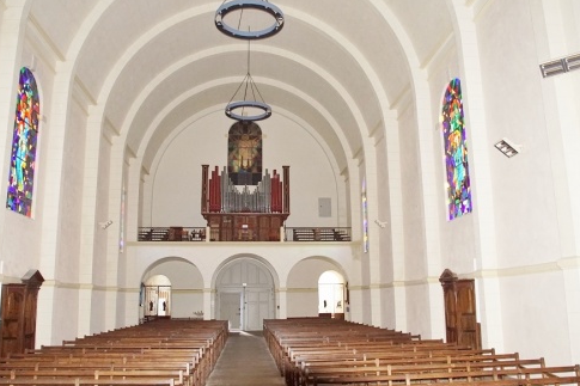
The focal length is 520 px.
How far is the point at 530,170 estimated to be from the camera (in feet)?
29.2

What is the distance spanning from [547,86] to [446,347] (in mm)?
4778

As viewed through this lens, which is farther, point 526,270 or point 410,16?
point 410,16

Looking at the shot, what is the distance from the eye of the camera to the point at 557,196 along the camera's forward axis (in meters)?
7.44

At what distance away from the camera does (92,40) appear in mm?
13993

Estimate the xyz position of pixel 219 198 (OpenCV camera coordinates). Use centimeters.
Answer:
(-315, 26, 2331)

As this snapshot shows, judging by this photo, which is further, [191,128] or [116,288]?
[191,128]

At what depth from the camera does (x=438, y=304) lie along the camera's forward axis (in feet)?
41.6

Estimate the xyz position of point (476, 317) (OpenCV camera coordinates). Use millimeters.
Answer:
(3832, 2554, 10797)

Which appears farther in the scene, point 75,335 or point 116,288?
point 116,288

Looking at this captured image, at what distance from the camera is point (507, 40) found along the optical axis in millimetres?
9573

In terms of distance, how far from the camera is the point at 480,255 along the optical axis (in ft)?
33.4

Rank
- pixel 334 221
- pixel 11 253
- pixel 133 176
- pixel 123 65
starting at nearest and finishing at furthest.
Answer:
pixel 11 253
pixel 123 65
pixel 133 176
pixel 334 221

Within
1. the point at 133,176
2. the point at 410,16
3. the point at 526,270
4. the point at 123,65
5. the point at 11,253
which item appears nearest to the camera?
the point at 526,270

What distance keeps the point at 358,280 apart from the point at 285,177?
5.89 meters

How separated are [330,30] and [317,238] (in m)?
10.5

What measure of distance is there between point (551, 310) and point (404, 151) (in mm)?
8284

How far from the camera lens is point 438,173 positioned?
523 inches

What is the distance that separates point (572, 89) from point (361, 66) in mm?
9642

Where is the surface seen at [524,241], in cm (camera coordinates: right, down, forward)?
(407, 85, 910)

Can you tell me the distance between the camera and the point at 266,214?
23104 millimetres

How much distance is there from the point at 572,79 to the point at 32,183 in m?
11.1

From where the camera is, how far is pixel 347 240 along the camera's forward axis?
75.0ft
